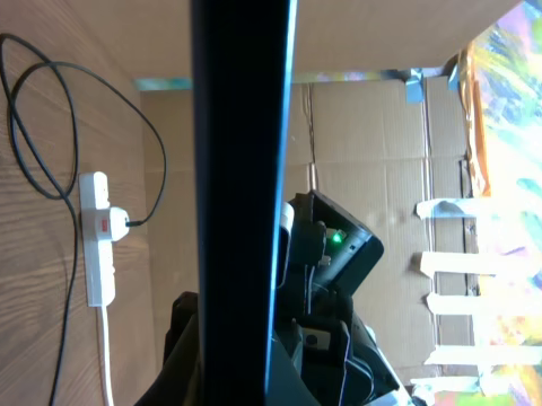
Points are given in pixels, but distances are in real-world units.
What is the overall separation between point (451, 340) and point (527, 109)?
0.639m

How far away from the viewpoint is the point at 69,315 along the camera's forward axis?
47.1 centimetres

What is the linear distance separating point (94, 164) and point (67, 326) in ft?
0.870

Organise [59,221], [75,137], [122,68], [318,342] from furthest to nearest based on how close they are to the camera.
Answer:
[122,68], [75,137], [59,221], [318,342]

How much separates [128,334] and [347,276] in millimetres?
595

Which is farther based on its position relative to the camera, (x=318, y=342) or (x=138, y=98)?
(x=138, y=98)

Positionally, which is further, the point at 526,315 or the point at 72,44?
the point at 526,315

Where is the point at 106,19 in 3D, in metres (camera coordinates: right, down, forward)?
(-0.276, -0.308, 0.589)

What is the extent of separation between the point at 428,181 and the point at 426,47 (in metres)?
0.332

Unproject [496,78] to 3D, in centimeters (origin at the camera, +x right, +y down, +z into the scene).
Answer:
(58.7, -32.7, 101.2)

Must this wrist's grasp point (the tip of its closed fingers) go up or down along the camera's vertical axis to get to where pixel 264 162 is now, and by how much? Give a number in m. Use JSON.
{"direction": "up", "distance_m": 0.039}

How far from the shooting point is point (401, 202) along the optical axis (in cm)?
99.5

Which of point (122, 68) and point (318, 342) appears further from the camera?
point (122, 68)

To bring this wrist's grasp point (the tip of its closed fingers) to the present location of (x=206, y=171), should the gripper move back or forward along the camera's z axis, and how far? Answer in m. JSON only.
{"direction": "back", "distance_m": 0.047}

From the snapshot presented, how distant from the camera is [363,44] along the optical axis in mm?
802

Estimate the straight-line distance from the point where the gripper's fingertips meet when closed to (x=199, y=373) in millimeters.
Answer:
32

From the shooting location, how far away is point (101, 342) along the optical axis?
571mm

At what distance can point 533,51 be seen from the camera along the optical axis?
3.350ft

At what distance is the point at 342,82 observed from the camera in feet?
3.215

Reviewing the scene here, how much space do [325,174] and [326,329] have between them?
2.583 ft

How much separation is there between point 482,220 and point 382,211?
267mm

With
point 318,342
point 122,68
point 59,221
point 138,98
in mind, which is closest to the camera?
point 318,342

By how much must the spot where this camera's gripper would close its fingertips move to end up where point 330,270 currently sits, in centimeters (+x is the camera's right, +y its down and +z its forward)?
(5.3, 1.5, 17.9)

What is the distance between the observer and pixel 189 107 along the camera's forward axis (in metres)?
0.975

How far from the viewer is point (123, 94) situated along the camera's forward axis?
0.788 metres

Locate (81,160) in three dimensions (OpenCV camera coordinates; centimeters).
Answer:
(-29.4, -6.6, 54.4)

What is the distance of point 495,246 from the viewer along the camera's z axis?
3.338ft
